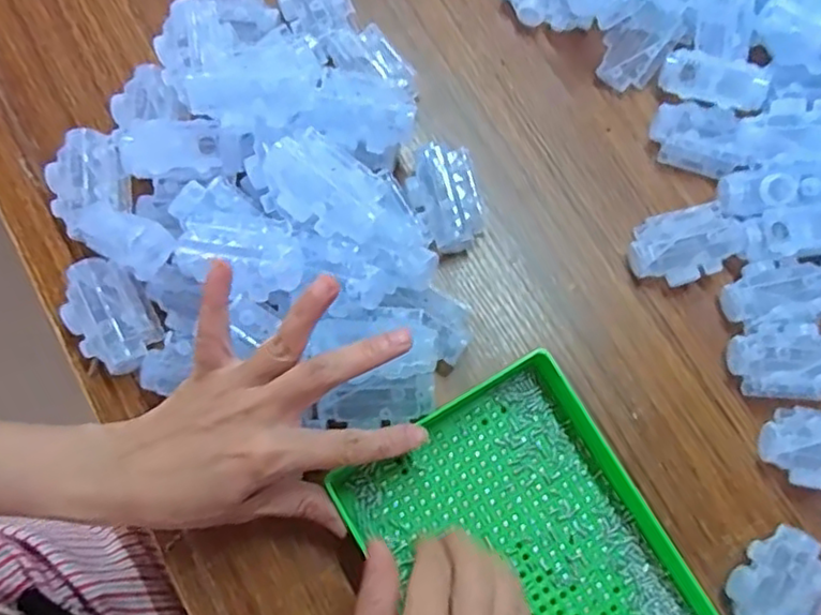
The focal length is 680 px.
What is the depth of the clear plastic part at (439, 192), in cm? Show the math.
Opposite edges: (428, 142), (458, 254)
True size ≈ 7.6 cm
Apparent size = √((458 - 428)² + (254 - 142)²) = 116 px
Distance from the camera = focal length · true size / apparent size = 680 · 7.6 / 116 = 44.6 cm
